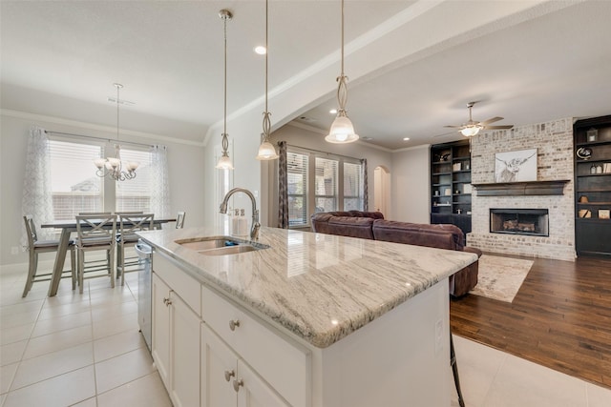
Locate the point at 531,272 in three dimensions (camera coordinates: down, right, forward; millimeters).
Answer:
(1165, 3828, 4207)

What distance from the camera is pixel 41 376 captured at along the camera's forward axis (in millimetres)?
1739

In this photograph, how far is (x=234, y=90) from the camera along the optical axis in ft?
13.0

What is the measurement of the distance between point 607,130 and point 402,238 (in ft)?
18.5

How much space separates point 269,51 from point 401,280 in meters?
3.03

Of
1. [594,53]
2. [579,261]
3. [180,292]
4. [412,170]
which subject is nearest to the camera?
[180,292]

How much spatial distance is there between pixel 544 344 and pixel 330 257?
2253 mm

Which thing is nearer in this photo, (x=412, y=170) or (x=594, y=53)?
(x=594, y=53)

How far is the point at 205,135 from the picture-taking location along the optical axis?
20.1 ft

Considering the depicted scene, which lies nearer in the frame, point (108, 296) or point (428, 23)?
point (428, 23)

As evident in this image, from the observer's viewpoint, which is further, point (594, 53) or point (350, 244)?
point (594, 53)

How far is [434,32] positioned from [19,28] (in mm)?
4080

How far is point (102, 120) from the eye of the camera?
486 cm

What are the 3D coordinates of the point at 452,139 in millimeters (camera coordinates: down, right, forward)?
(-1767, 4075, 6855)

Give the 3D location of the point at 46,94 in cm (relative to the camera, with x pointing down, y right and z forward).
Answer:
(-177, -423, 405)

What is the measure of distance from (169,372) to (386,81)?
4013mm

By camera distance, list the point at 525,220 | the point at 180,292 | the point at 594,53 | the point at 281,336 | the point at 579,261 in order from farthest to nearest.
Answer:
1. the point at 525,220
2. the point at 579,261
3. the point at 594,53
4. the point at 180,292
5. the point at 281,336

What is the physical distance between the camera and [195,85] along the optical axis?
380cm

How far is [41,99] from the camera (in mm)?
4109

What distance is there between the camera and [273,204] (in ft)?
16.3

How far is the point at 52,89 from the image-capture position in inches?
154

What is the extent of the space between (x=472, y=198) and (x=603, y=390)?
18.5 feet

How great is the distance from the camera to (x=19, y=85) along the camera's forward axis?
12.3 feet
